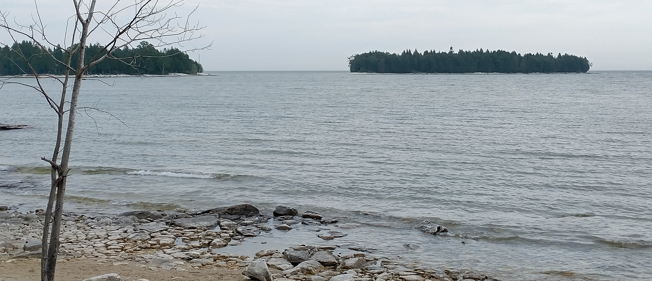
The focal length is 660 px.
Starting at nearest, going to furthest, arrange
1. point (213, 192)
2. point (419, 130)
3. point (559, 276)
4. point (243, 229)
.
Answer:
point (559, 276) < point (243, 229) < point (213, 192) < point (419, 130)

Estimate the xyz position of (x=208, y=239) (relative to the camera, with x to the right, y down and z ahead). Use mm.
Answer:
(-2586, 2189, 14781)

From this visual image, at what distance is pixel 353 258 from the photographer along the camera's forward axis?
43.5ft

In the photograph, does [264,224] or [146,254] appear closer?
[146,254]

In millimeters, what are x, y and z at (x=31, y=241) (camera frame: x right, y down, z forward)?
(-5880, 2023, 13426)

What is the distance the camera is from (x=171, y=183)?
22.9 m

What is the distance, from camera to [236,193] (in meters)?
21.0

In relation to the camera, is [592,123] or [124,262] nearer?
[124,262]

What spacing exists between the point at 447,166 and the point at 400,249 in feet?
40.5

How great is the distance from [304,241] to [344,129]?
88.2ft

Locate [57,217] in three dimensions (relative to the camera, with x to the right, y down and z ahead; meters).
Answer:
(-3.27, 0.94, 8.20)

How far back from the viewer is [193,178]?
943 inches

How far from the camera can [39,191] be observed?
21.7 m

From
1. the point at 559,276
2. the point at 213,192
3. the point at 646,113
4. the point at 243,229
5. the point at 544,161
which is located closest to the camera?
the point at 559,276

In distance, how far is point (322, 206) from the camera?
1888cm

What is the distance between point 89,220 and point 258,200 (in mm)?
4960

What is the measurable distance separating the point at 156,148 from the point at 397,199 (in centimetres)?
1723

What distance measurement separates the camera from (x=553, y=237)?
14958 millimetres

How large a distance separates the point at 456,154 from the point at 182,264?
1891 cm

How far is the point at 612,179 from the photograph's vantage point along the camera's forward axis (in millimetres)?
22435

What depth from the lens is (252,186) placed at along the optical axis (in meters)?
22.3

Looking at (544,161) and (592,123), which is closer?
(544,161)

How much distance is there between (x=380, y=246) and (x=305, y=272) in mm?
2741
